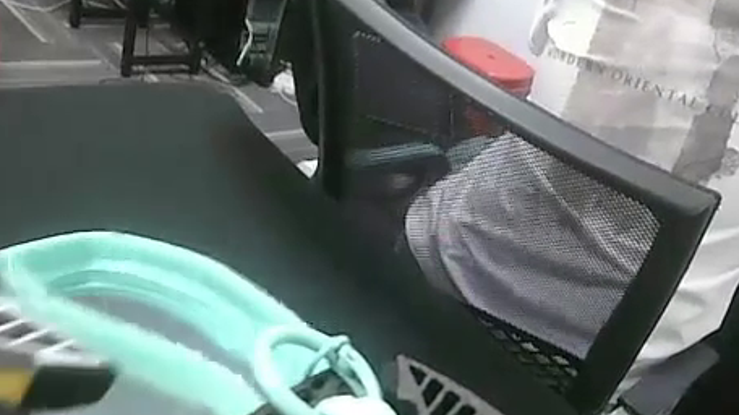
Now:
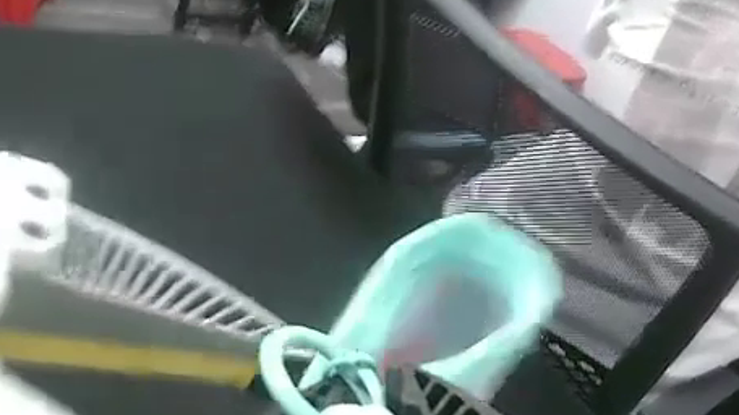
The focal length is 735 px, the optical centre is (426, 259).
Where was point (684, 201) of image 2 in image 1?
[630, 188]
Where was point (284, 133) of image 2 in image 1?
[235, 168]
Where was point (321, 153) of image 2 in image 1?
[275, 182]
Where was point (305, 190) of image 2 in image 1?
[262, 221]
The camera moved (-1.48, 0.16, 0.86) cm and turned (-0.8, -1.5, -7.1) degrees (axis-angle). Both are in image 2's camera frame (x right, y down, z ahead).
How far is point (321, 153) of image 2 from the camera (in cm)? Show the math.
Match in image 1: (275, 182)
Lens distortion: small
Corrected for the turn = (275, 182) rotated by (0.8, 1.5, 7.1) degrees = (306, 155)
Shift in x = 306 - 321 = -15 px
Pixels from centre = 306 - 426 = -120 px
Depth = (focal length * move right - pixels from centre * move ahead) / shift = (735 * (-1.48) - (-120) * 0.86) / (-15) = (-1087.8 - (-103.2)) / (-15) = -984.6 / (-15) = 65.6 cm
